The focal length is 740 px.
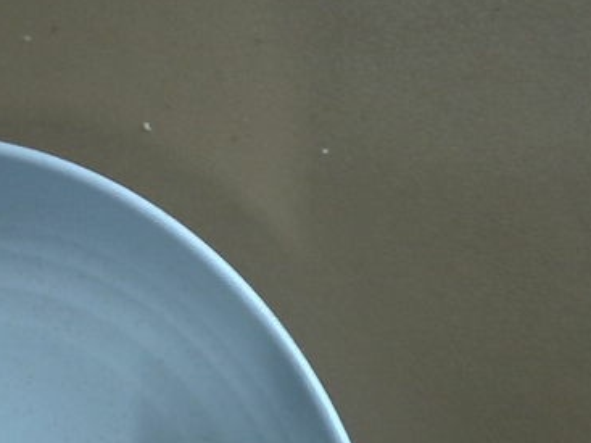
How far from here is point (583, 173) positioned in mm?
166

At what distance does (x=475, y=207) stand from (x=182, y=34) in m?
0.08

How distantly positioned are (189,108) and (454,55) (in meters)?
0.07

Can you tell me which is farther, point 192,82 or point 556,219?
point 192,82

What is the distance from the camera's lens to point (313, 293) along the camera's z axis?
17.5cm

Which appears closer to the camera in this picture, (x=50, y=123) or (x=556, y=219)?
(x=556, y=219)

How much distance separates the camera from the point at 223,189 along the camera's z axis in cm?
18.3

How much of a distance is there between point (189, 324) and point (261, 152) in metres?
0.04

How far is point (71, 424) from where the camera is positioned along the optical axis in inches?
7.05

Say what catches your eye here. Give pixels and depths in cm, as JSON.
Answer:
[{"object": "plate", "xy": [47, 435], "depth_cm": 18.0}]

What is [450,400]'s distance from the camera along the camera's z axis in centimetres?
16.5

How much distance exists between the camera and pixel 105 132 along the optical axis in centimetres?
19.1

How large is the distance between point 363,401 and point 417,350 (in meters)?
0.02

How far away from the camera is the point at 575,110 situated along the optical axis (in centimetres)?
16.8

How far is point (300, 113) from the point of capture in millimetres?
181

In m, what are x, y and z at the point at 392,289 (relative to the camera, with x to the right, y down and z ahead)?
(0.022, 0.016, 0.171)

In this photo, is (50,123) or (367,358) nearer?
(367,358)

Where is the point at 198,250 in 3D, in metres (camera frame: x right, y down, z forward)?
(-0.022, 0.007, 0.170)
